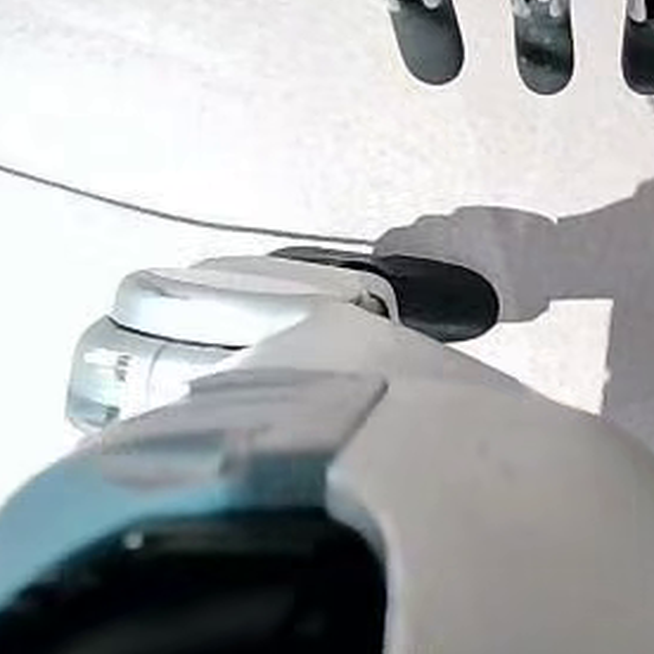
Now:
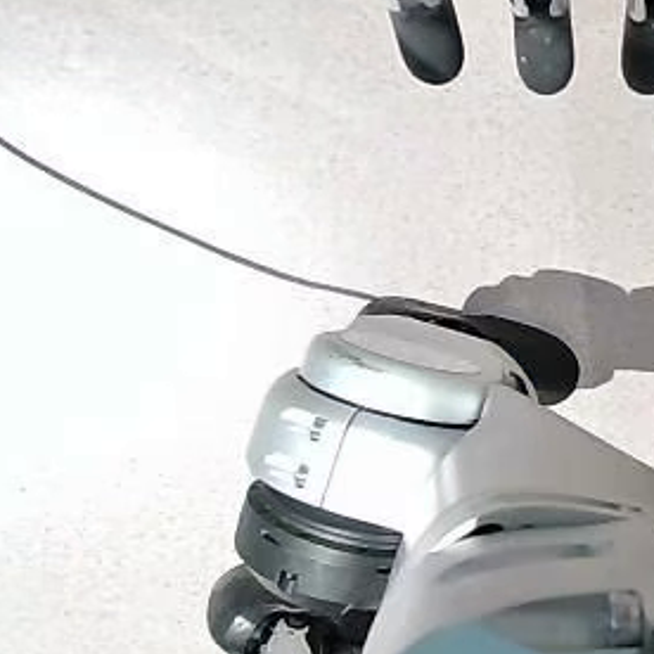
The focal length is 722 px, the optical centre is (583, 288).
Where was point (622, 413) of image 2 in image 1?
[555, 344]
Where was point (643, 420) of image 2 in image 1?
[581, 349]
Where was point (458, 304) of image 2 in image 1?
[370, 246]
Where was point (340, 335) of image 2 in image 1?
[157, 271]
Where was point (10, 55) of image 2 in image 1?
out of view
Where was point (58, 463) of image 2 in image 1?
out of view
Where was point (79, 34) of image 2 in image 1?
out of view
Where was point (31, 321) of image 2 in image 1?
out of view
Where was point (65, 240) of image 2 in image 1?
out of view
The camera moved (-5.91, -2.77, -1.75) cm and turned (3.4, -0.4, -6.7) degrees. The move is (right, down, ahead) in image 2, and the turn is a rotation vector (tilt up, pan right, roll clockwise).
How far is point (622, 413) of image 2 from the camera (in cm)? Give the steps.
Same point in image 1: (555, 344)
Lens distortion: small
Corrected for the turn = (555, 344) rotated by (-3.4, 0.4, 6.7) degrees = (551, 384)
Disparity in x = 551 - 622 = -71 px
Pixels from centre = 551 - 583 = -32 px
Depth = (focal length * move right - pixels from centre * move ahead) / disparity = (722 * (-5.91) - (-32) * (-1.75)) / (-71) = (-4267.02 - 56) / (-71) = -4323.02 / (-71) = 60.9 cm
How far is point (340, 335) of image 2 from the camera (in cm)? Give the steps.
Same point in image 1: (157, 271)
Lens distortion: too large to triangulate
Depth by eye: about 29.1 cm
